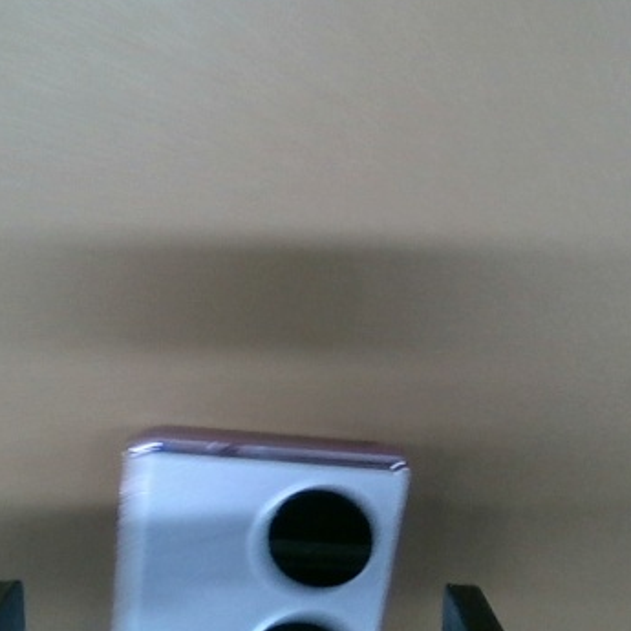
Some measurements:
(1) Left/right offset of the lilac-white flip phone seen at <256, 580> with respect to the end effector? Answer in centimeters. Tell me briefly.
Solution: Something like 0.4 centimetres to the right.
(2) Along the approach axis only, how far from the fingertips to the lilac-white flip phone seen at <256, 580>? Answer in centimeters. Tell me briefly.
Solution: The lilac-white flip phone seen at <256, 580> is 3.0 centimetres ahead.
